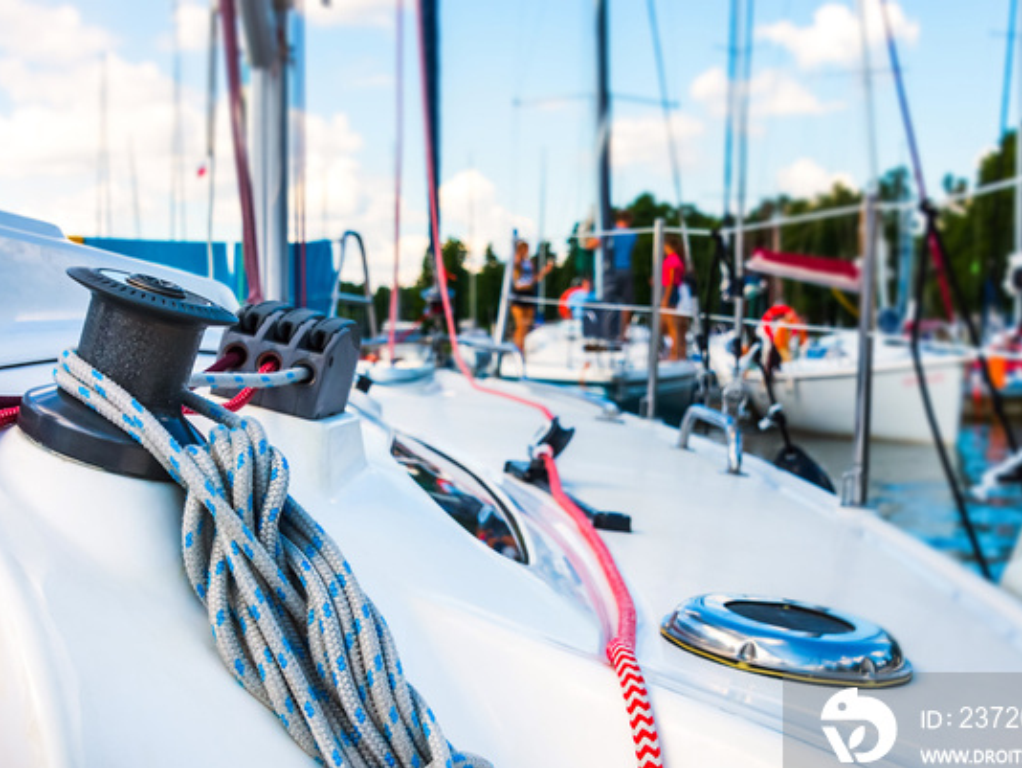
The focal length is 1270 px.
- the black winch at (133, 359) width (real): 0.134 m
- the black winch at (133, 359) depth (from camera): 0.846 m
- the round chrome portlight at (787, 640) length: 0.211 m
